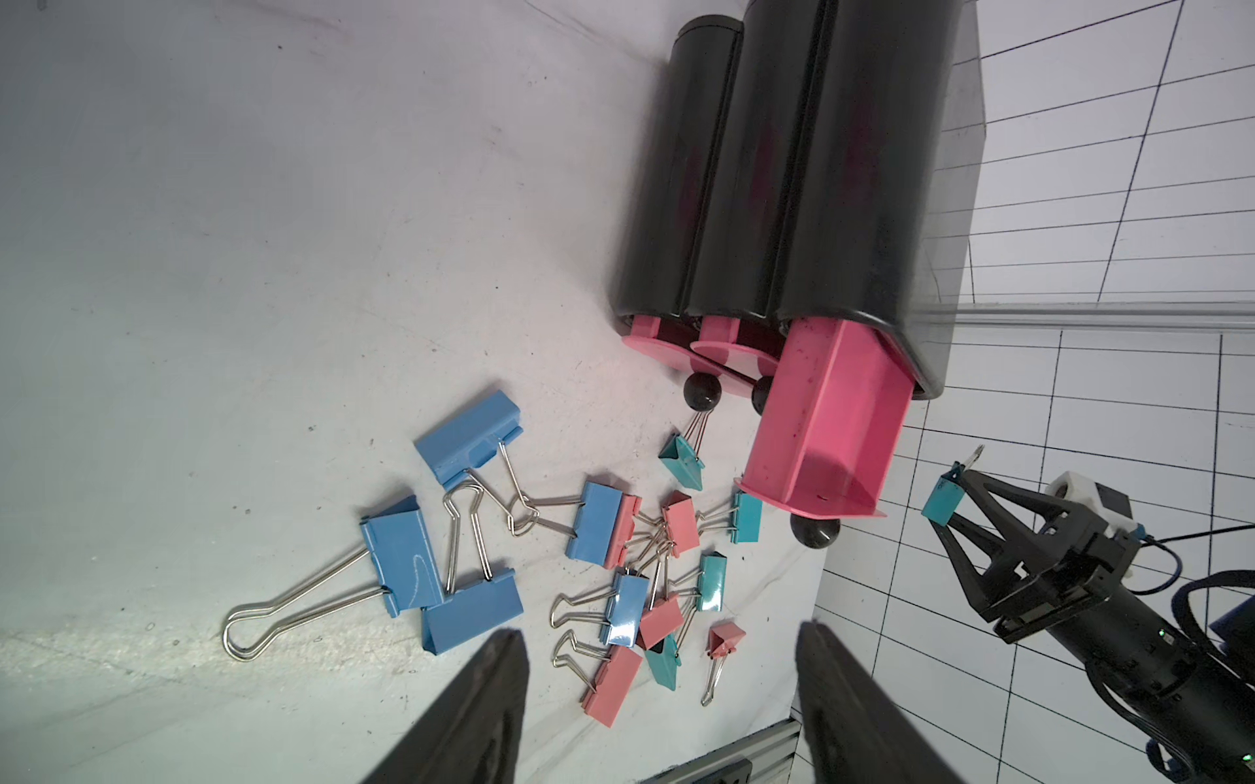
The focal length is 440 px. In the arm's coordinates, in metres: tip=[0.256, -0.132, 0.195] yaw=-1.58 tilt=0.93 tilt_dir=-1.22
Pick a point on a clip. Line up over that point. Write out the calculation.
Clip: at (459, 447)
Spot straight below the gripper: (350, 464)
Error right in the image ≈ 0.044 m
Error up in the image ≈ 0.000 m
Image right, in the arm's axes = (cos(yaw), sin(yaw)) = (cos(-1.58), sin(-1.58)) = (-0.009, -1.000)
Image up, in the arm's axes = (-sin(yaw), cos(yaw)) = (1.000, -0.009)
Move = error right × image right + error up × image up = 0.044 × (-0.009, -1.000) + 0.000 × (1.000, -0.009) = (0.000, -0.044) m
Goal = tip + move = (0.256, -0.132) + (0.000, -0.044) = (0.256, -0.176) m
Length of the move = √(0.000² + (-0.044)²) = 0.044 m
Lined up to begin with (within 0.02 m)? 0.044 ≥ 0.02, so no
